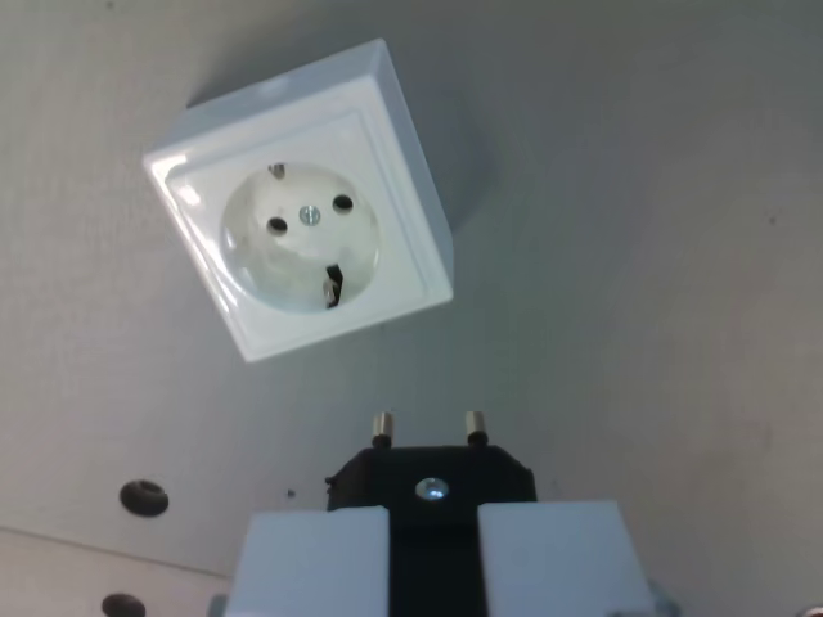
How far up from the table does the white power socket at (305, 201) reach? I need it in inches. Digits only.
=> 2.1
